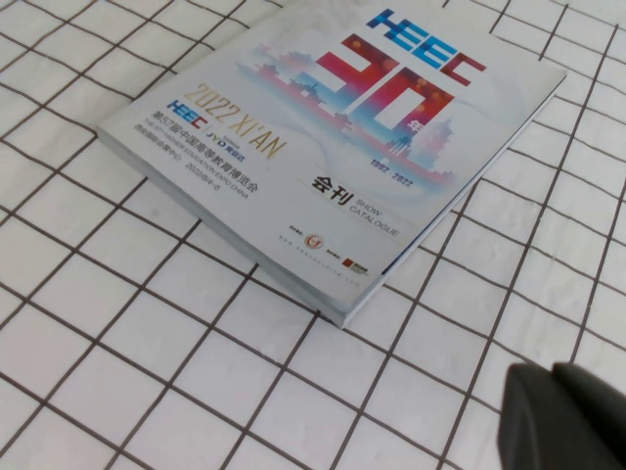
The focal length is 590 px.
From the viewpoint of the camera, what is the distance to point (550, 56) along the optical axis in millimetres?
511

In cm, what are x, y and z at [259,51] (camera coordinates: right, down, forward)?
(-3.9, -15.0, 45.6)

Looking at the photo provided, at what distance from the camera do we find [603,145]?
0.461 meters

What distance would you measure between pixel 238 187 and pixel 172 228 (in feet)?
0.161

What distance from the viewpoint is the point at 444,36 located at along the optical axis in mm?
499

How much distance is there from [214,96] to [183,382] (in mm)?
207

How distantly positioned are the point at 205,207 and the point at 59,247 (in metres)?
0.089

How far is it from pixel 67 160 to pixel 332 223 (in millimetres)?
177

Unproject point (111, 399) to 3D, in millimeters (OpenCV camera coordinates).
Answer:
(-104, 80, 312)

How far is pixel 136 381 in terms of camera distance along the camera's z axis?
31.9 cm

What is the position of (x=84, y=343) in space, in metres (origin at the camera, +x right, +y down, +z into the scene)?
(-0.124, 0.052, 0.326)

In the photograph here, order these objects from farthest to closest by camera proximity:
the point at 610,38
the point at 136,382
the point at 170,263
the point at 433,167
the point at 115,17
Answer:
the point at 610,38 → the point at 115,17 → the point at 433,167 → the point at 170,263 → the point at 136,382

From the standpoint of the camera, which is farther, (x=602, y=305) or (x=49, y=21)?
(x=49, y=21)

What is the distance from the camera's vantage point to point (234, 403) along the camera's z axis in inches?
12.56

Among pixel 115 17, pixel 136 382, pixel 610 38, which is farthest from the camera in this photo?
pixel 610 38

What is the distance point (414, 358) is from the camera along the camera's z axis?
1.134 feet

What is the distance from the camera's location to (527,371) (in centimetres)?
10.9

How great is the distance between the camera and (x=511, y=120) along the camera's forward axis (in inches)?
17.81

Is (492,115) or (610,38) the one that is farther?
(610,38)

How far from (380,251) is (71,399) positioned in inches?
7.58

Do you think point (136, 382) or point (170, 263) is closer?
point (136, 382)

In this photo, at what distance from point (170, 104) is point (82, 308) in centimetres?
15.7

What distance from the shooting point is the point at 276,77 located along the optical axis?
0.442 metres
